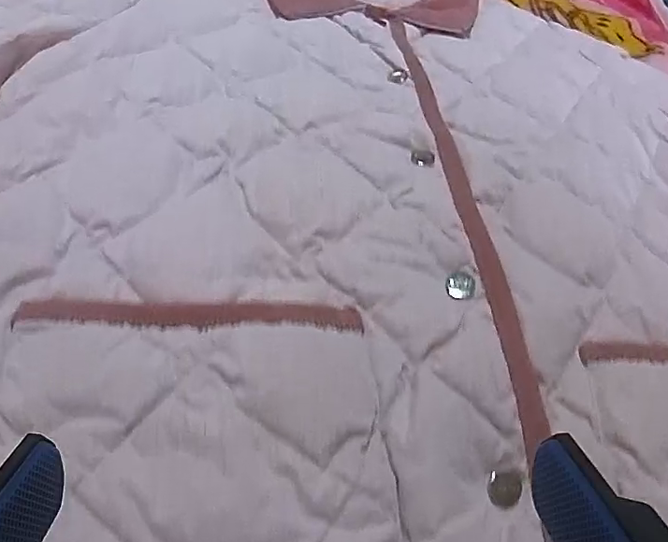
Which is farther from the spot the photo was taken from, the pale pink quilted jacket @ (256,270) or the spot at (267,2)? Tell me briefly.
Probably the spot at (267,2).
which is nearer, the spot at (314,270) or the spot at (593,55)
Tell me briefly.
Pretty sure it's the spot at (314,270).
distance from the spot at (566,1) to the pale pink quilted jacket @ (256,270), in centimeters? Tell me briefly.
Roughly 67.3 centimetres.
